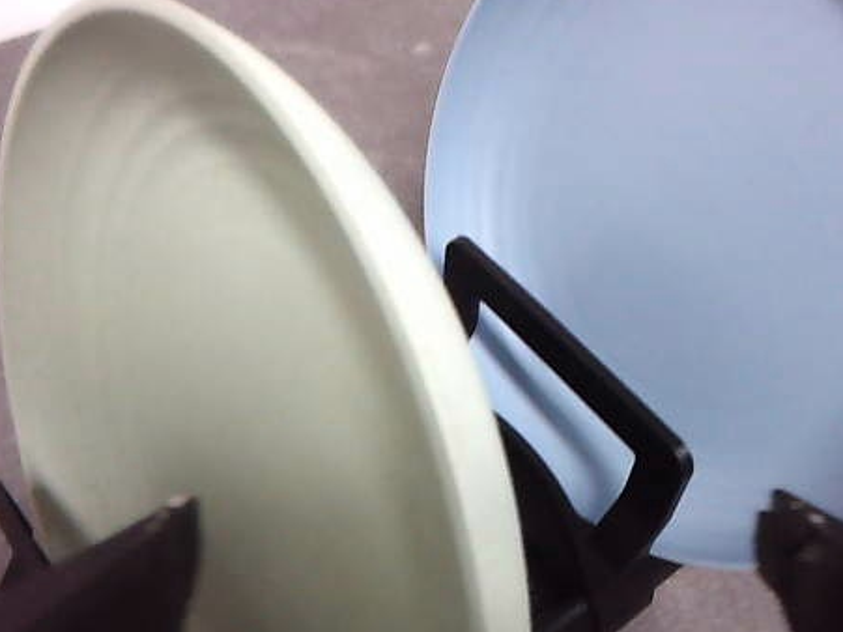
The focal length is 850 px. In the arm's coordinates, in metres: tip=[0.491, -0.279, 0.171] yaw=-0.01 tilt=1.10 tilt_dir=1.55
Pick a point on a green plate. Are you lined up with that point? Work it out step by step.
Green plate: at (227, 445)
Spot straight below the gripper: (482, 522)
Offset right in the picture ~ -0.059 m
Offset up in the picture ~ 0.046 m
Picture right, in the arm's axes = (cos(yaw), sin(yaw)) = (cos(-0.01), sin(-0.01)) = (1.000, -0.010)
Picture up, in the arm's axes = (-sin(yaw), cos(yaw)) = (0.010, 1.000)
Move = offset right * picture right + offset up * picture up = -0.059 * (1.000, -0.010) + 0.046 * (0.010, 1.000) = (-0.059, 0.047) m
Target = tip + move = (0.491, -0.279) + (-0.059, 0.047) = (0.432, -0.232) m
Length of the move = sqrt((-0.059)**2 + 0.047**2) = 0.075 m
Lined up (within 0.02 m)? 0.075 >= 0.02, so no
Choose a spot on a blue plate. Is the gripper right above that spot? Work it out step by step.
Blue plate: at (752, 219)
Spot straight below the gripper: (482, 522)
Offset right in the picture ~ 0.077 m
Offset up in the picture ~ 0.121 m
Picture right, in the arm's axes = (cos(yaw), sin(yaw)) = (cos(-0.01), sin(-0.01)) = (1.000, -0.010)
Picture up, in the arm's axes = (-sin(yaw), cos(yaw)) = (0.010, 1.000)
Move = offset right * picture right + offset up * picture up = 0.077 * (1.000, -0.010) + 0.121 * (0.010, 1.000) = (0.078, 0.120) m
Target = tip + move = (0.491, -0.279) + (0.078, 0.120) = (0.569, -0.159) m
Length of the move = sqrt(0.078**2 + 0.120**2) = 0.143 m
Lined up (within 0.02 m)? 0.143 >= 0.02, so no
